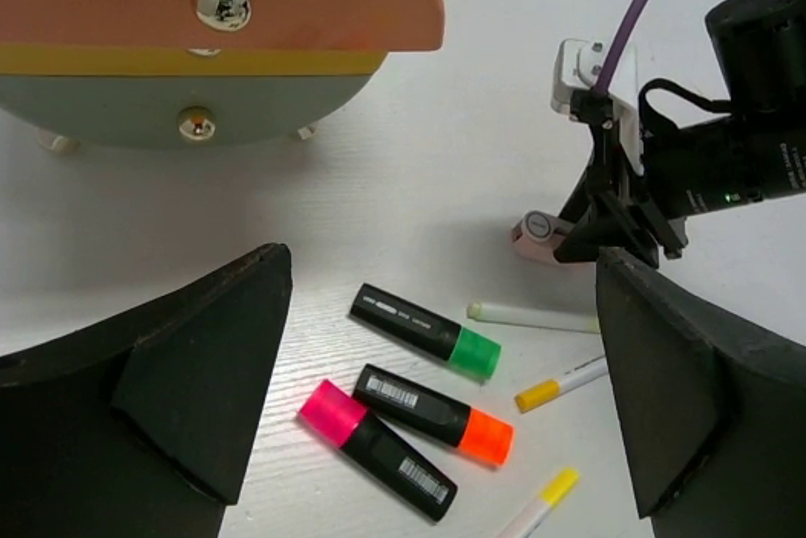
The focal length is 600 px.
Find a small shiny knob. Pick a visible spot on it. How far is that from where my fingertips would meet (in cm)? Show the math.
Where the fingertips would meet: pixel (440, 259), depth: about 14.9 cm
Small shiny knob: pixel (222, 5), depth: about 22.1 cm
Ahead = object depth - fingertip depth = 22.1 - 14.9 = 7.2 cm
Right of the fingertips: about -8.3 cm
Down from the fingertips: about -8.5 cm
Total distance = sqrt(ahead^2 + right^2 + down^2) = sqrt(7.2^2 + (-8.3)^2 + (-8.5)^2) = 13.9 cm
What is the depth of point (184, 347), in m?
0.094
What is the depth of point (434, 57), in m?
0.555
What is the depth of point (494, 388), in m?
0.411
